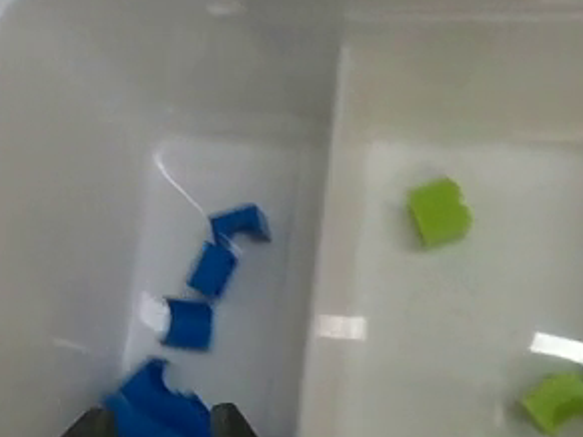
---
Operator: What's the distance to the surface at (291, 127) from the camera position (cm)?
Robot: 26.1
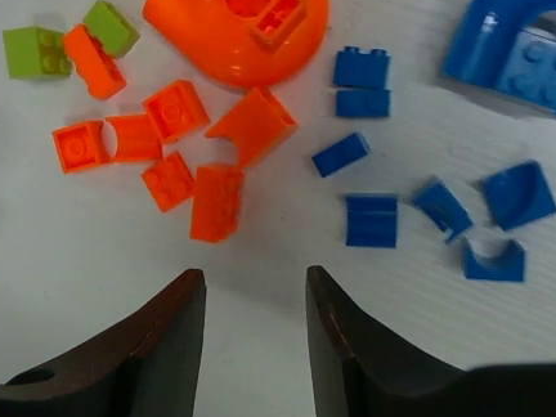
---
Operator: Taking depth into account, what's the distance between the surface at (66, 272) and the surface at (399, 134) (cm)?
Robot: 13.7
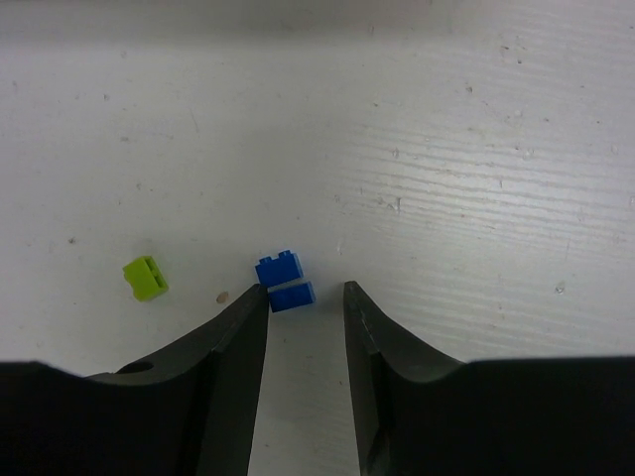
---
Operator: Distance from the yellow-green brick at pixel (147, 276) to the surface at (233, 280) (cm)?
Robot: 3.4
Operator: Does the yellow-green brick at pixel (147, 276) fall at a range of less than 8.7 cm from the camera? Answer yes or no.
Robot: No.
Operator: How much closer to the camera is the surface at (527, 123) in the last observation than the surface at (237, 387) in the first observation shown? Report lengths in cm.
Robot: 10.6
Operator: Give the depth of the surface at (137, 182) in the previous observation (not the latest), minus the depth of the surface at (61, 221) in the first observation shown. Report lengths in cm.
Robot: -4.2
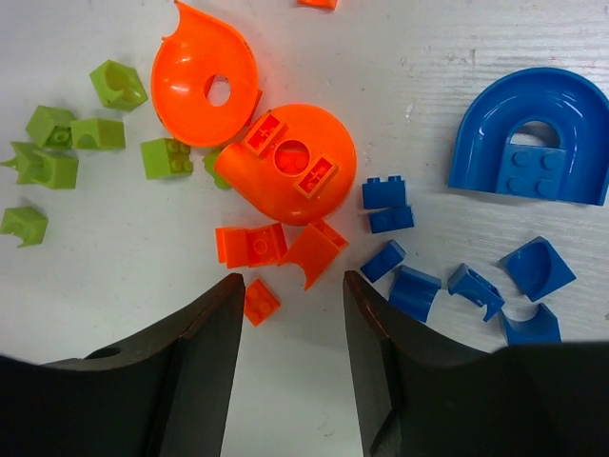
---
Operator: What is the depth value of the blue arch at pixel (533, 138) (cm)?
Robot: 12.4
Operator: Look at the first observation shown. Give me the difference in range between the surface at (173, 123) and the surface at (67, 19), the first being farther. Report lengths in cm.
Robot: 6.0
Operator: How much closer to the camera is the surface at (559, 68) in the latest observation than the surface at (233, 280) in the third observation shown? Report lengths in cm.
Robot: 3.5
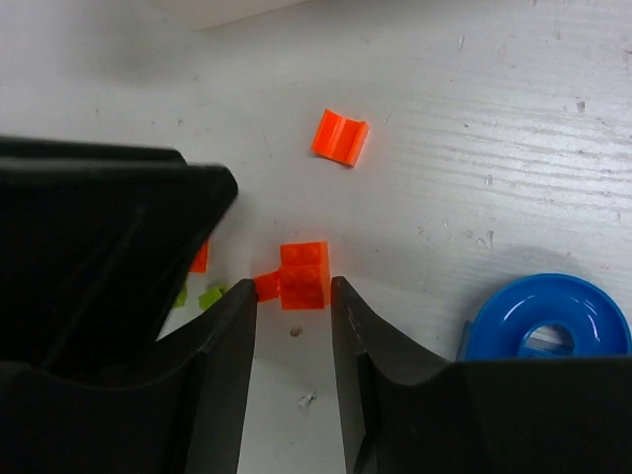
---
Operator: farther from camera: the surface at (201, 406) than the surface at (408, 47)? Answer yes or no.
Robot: No.
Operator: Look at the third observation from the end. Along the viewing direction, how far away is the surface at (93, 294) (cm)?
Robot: 16.5
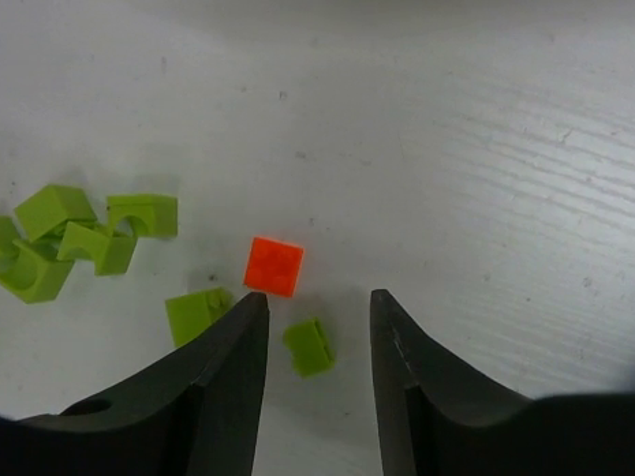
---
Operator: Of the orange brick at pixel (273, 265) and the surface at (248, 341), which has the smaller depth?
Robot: surface at (248, 341)
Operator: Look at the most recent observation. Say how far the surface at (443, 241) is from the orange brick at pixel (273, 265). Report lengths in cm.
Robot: 5.3
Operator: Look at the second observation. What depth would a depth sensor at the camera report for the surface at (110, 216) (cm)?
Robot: 18.9
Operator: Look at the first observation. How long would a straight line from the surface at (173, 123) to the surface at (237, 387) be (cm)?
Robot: 9.1
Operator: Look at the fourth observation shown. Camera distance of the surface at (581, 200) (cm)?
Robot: 11.9
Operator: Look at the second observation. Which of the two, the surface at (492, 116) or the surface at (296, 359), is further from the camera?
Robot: surface at (296, 359)
